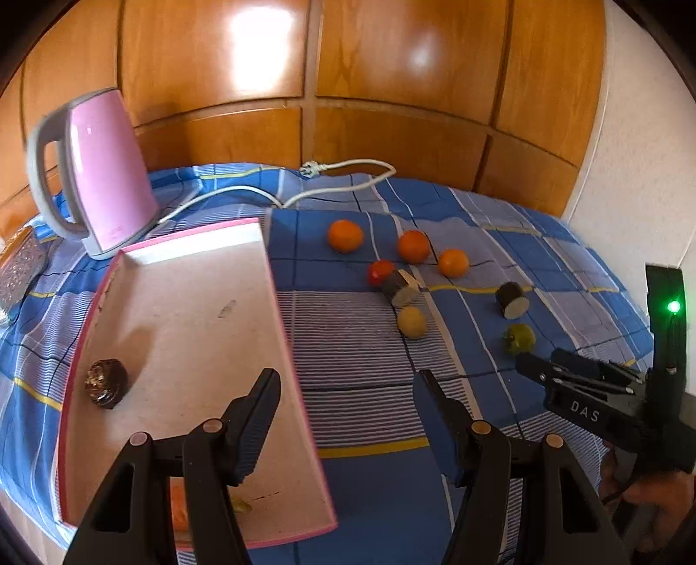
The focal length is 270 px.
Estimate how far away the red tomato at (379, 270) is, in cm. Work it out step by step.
Real size ≈ 2.9 cm
Edge pixels: (369, 282), (388, 260)
Size in the image = √((388 - 369)² + (282 - 260)²) = 29 px
Distance = focal length · real size / size in the image = 270 · 2.9 / 29 = 27.0 cm
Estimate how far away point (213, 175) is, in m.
0.415
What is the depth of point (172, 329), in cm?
19.9
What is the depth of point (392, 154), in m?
0.464
